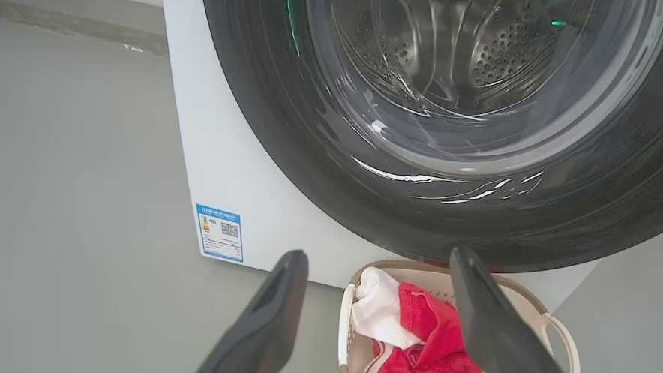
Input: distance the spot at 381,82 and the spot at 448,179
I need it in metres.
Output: 0.144 metres
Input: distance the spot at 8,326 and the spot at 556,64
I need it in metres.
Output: 0.806 metres
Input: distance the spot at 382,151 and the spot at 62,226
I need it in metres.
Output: 0.632 metres
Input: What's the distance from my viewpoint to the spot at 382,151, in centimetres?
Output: 44.2 centimetres
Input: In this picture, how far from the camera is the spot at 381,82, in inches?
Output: 18.0 inches
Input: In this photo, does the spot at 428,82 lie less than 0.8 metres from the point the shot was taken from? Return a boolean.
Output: true
